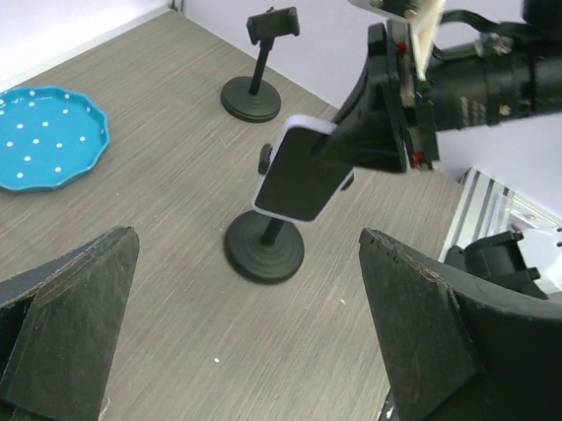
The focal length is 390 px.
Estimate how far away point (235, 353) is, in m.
0.452
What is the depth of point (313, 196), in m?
0.387
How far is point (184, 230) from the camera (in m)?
0.533
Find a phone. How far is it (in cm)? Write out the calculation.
Position in the image: (300, 183)
Edge pixels: (270, 157), (343, 187)
Apparent size = sqrt((343 - 270)^2 + (187 - 157)^2) = 79 px
True size: about 7.6 cm
Distance = focal length * true size / apparent size = 390 * 7.6 / 79 = 37.5 cm
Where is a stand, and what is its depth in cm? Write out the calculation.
Position in the image: (262, 245)
Edge pixels: (225, 237), (302, 262)
Apparent size = sqrt((302 - 225)^2 + (262 - 237)^2) = 81 px
True size: about 11.0 cm
Distance = focal length * true size / apparent size = 390 * 11.0 / 81 = 53.0 cm
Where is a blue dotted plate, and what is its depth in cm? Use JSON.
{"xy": [29, 139], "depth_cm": 55.1}
